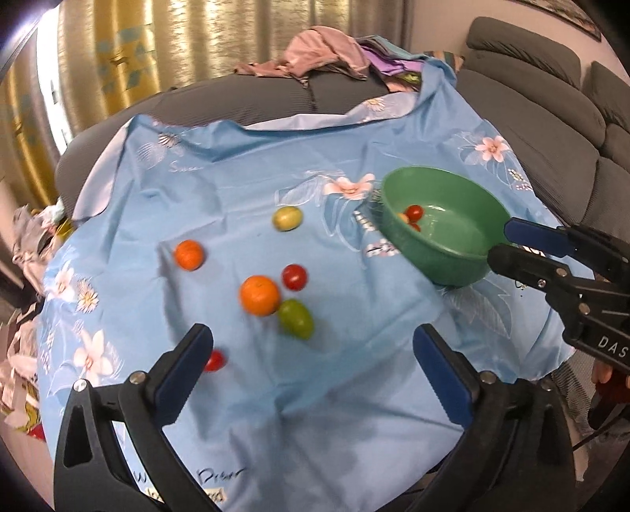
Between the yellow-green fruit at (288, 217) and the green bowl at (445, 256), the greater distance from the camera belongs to the yellow-green fruit.
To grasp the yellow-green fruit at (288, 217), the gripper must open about 47 mm.
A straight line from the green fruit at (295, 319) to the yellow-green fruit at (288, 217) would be 162 mm long.
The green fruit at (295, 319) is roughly 46 mm across.
